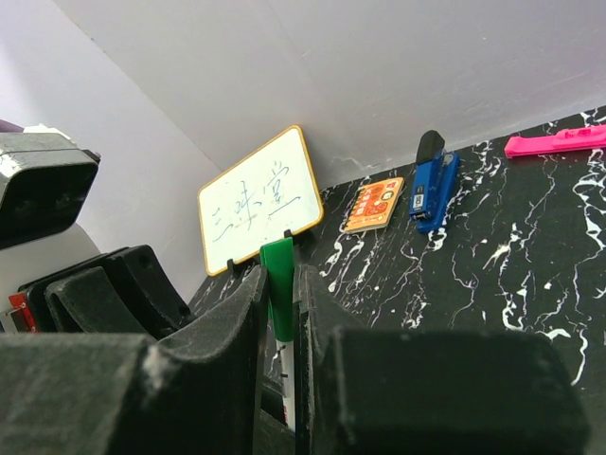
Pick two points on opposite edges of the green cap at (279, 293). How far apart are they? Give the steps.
Physical size ≈ 3.9 cm
Opposite edges: (275, 242), (284, 341)
Apparent size = √((284 - 275)² + (341 - 242)²) = 99 px
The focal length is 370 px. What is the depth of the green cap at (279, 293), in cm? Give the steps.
Depth = focal length · physical size / apparent size = 370 · 3.9 / 99 = 14.6 cm
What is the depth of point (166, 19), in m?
0.667
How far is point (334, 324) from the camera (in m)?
0.085
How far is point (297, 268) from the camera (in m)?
0.136
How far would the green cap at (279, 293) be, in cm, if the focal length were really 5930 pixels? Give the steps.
Depth = focal length · physical size / apparent size = 5930 · 3.9 / 99 = 233.6 cm
